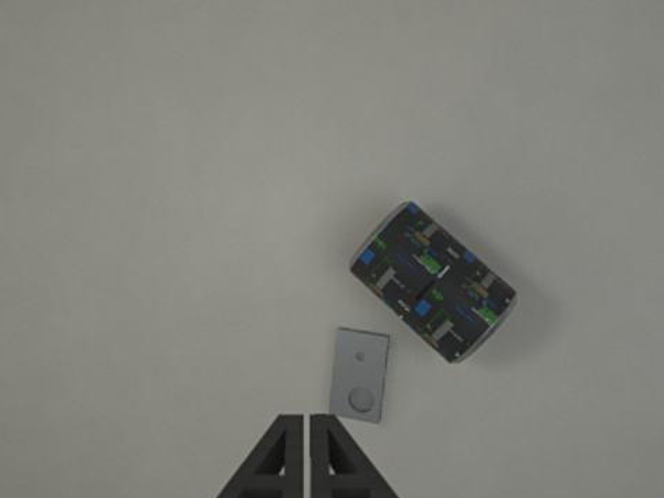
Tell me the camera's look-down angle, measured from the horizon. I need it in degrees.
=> 77°.
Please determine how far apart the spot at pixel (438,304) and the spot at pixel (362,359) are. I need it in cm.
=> 11.0 cm.
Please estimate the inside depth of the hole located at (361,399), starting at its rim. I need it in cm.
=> 0.7 cm.
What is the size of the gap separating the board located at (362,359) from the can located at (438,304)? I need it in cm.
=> 3.0 cm.
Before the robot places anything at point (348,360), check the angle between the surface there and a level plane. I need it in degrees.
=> 1°.
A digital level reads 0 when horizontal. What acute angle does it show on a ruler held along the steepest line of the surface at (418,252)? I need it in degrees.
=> 21°.
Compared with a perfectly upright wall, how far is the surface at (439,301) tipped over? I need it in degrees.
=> 85°.
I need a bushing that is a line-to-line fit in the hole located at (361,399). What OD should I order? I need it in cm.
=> 2.2 cm.
